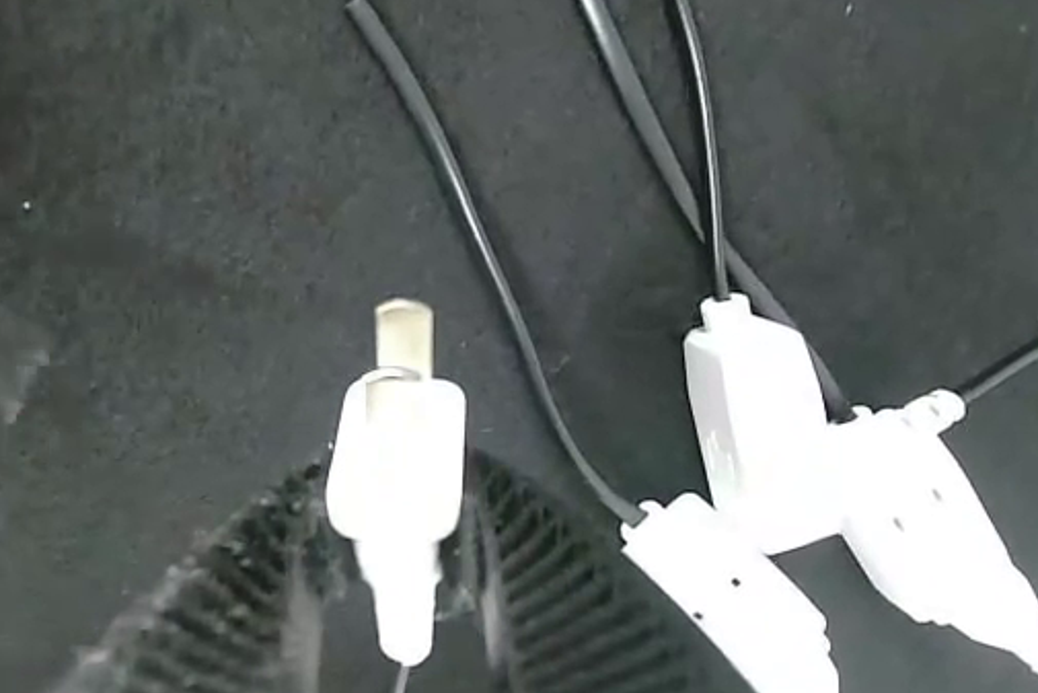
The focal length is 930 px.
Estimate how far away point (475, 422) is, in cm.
21.2
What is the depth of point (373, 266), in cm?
19.7
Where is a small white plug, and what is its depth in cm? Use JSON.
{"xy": [397, 463], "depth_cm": 12.0}
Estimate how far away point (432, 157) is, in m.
0.192
